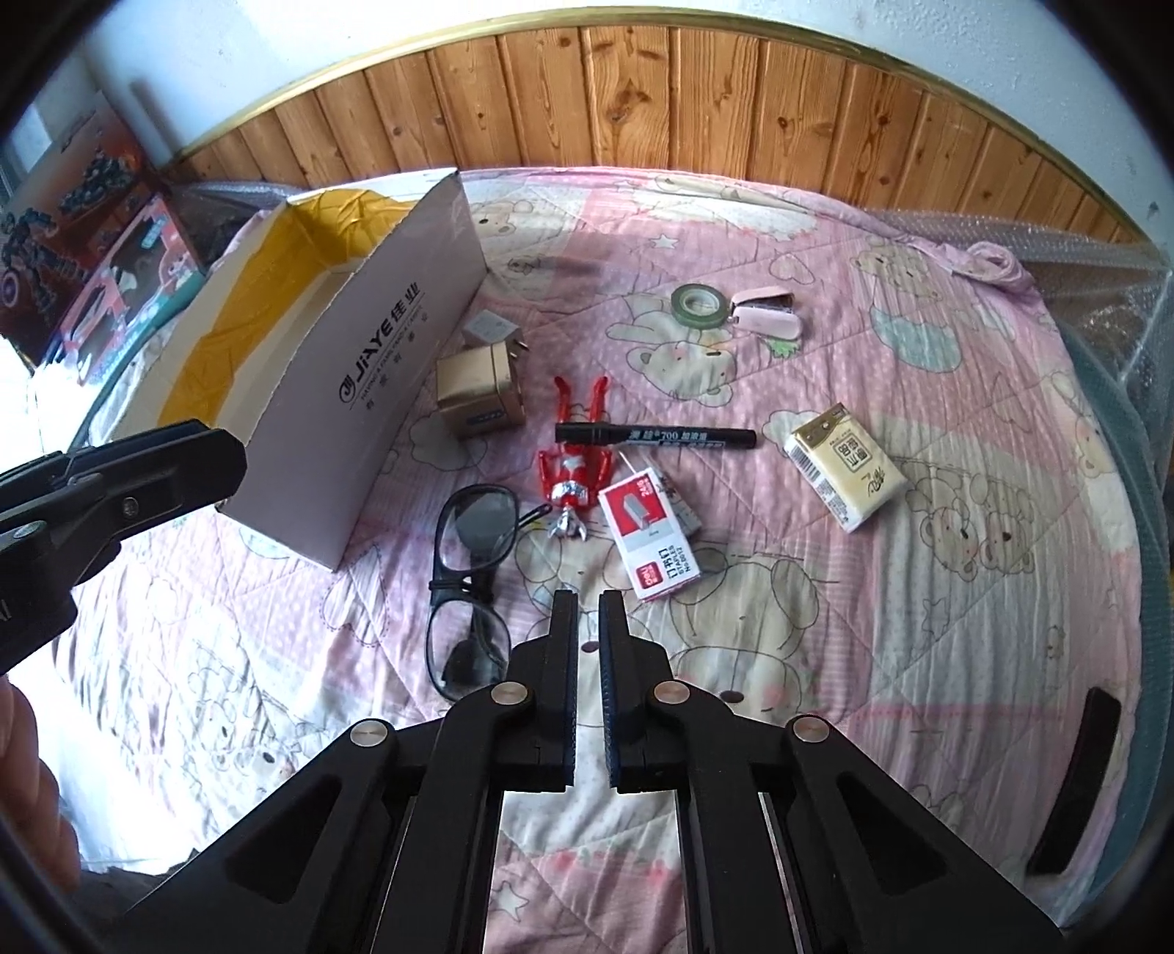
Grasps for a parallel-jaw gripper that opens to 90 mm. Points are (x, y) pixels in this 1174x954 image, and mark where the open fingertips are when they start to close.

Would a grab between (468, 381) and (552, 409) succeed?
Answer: No

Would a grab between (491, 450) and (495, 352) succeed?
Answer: Yes

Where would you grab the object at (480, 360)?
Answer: [[502, 437], [514, 356]]

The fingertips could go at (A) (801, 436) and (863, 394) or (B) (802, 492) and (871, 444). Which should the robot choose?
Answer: B

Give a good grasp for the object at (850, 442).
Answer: [[779, 441], [879, 520]]

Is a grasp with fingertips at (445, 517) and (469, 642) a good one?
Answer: Yes

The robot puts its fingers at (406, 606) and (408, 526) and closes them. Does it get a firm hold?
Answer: No

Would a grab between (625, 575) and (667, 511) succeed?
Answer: No

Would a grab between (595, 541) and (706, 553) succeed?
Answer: Yes

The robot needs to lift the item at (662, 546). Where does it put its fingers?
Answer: [[601, 557], [690, 522]]

